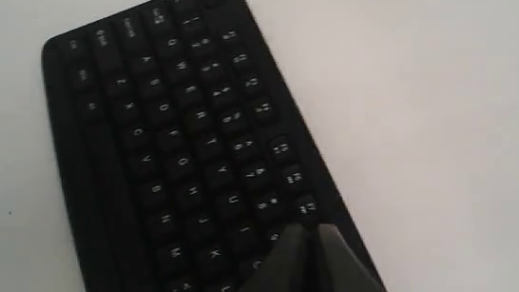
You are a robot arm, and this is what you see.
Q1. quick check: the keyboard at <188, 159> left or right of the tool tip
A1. Left.

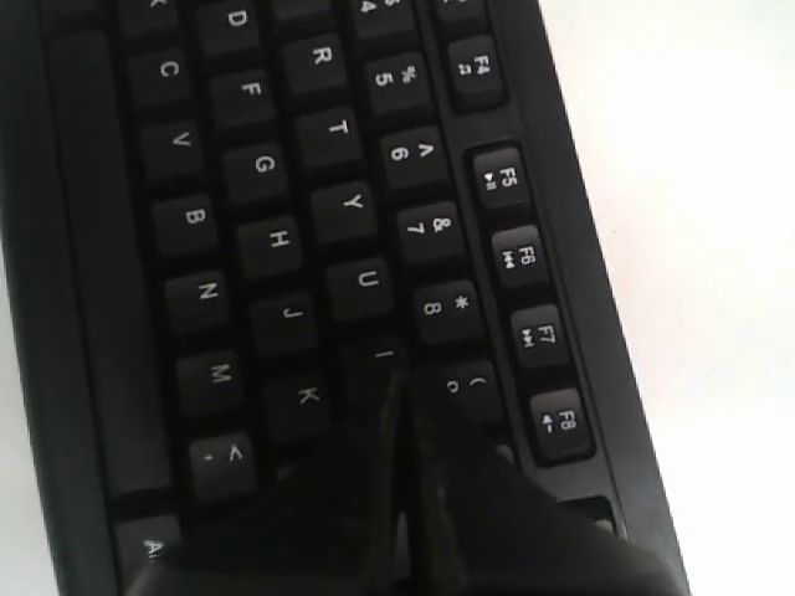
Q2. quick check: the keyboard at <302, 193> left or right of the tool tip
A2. Left.

